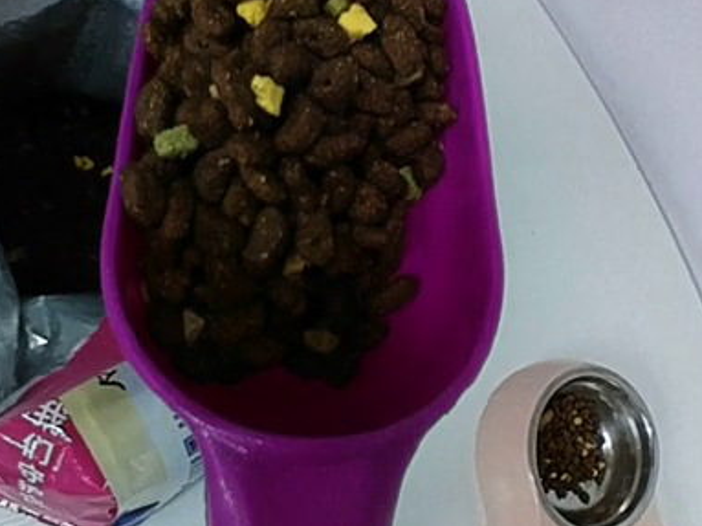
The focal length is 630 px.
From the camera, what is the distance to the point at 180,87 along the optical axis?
98mm

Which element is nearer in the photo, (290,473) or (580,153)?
(290,473)

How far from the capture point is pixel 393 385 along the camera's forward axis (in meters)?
0.094

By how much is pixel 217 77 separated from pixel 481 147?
4.4cm

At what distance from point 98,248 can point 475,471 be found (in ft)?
1.050

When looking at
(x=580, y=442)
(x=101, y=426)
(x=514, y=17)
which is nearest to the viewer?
(x=101, y=426)

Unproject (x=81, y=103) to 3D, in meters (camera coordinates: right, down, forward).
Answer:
(-0.157, -0.096, 0.340)

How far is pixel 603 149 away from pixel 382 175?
62.3 cm

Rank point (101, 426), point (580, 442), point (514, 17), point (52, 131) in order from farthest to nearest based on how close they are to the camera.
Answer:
point (514, 17) → point (580, 442) → point (52, 131) → point (101, 426)

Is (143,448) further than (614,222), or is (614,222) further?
(614,222)

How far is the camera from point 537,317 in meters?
0.534

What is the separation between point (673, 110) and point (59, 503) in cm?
67.5

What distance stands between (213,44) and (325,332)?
0.050 m

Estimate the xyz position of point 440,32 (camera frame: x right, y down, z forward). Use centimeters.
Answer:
(1.7, -4.2, 11.0)

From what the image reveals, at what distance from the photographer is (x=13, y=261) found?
294 millimetres

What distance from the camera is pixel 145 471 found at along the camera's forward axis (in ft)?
0.881

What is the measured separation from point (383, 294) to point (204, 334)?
32 millimetres

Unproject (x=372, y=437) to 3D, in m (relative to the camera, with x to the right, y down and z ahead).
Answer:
(0.003, 0.021, 0.074)

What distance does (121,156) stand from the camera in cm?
9.3

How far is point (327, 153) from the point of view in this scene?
3.89 inches

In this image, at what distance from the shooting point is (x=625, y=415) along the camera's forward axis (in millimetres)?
473

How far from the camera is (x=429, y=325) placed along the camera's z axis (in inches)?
3.92

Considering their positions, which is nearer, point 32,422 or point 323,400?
point 323,400
